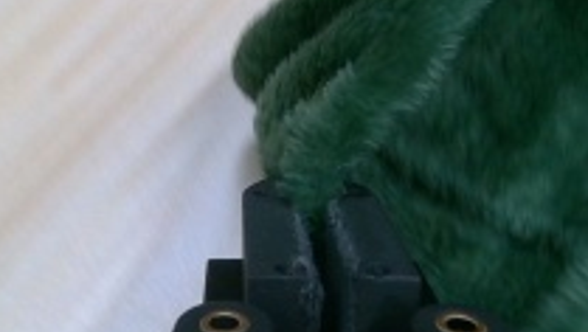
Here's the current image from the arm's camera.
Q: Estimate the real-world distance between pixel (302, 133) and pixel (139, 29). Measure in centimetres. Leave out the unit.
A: 10.9
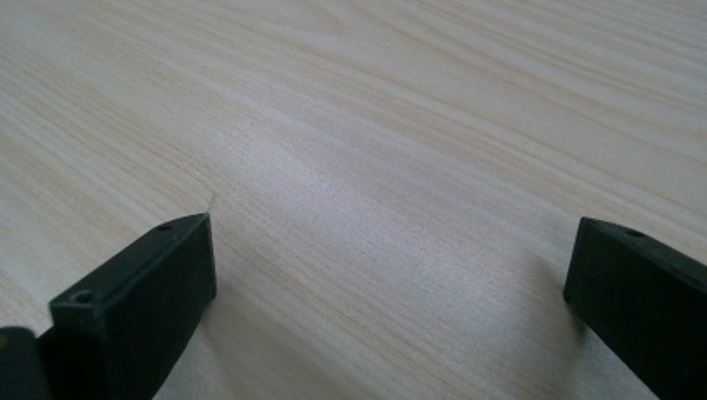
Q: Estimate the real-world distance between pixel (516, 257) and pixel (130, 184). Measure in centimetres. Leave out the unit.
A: 11.7
